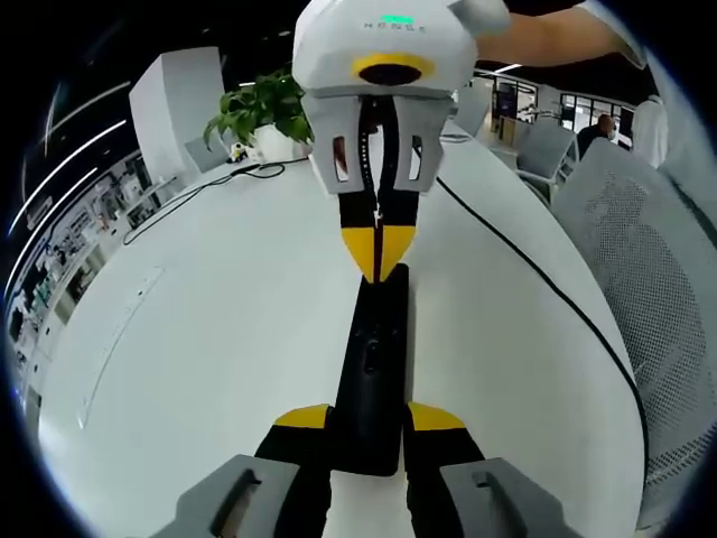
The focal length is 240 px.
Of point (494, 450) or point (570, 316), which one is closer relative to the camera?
point (494, 450)

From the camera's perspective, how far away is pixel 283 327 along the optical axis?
0.591 ft

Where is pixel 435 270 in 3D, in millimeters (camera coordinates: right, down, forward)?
(58, -15, 209)

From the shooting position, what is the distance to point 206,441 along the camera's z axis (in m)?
0.111

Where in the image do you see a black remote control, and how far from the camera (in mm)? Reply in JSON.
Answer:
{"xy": [375, 370], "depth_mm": 138}

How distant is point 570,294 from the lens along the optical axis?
0.170m

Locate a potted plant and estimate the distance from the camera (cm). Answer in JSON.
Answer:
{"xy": [263, 112], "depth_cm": 40.8}

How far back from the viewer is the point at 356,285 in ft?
0.673

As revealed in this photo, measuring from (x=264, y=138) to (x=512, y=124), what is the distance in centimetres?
467.4

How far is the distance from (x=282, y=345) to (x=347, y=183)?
12.4 cm

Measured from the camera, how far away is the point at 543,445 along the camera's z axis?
3.62 inches

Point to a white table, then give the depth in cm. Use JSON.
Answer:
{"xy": [214, 337], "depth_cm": 17.6}

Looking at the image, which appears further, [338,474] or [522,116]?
[522,116]

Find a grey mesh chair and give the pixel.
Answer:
(650, 281)

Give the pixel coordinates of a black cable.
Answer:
(546, 278)

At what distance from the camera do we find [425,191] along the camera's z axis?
0.136 m

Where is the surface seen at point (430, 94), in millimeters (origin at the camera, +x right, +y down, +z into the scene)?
(32, -104, 93)

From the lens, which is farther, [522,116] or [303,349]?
[522,116]

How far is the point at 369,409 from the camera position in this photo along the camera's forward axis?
4.77 inches

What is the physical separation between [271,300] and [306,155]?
0.551 metres

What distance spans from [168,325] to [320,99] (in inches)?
10.37

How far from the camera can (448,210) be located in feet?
0.937
